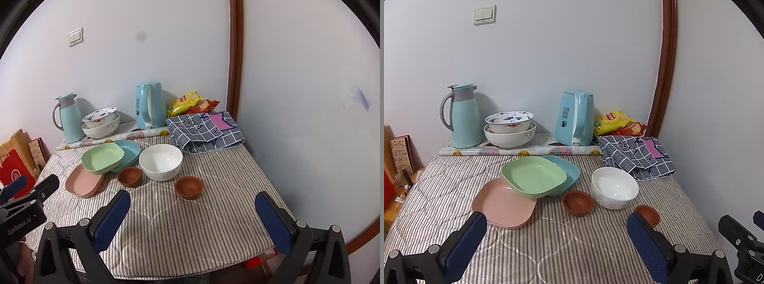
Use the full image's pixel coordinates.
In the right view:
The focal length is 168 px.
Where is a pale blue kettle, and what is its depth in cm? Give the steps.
Pixel: (575, 118)
Edge pixels: (557, 116), (594, 120)
Size in the image = sqrt((594 - 557)**2 + (120 - 116)**2) = 37 px
Actual size ~ 13.3 cm
Depth = focal length * actual size / size in the image = 168 * 13.3 / 37 = 60.4 cm
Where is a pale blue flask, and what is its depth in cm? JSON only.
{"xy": [465, 118], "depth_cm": 51.6}
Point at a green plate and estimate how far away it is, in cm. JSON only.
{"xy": [533, 176], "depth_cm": 43.1}
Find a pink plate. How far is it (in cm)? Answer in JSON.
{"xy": [505, 207], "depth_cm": 36.5}
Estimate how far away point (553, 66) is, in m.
0.58
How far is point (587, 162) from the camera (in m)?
0.55
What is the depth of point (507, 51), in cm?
51.9
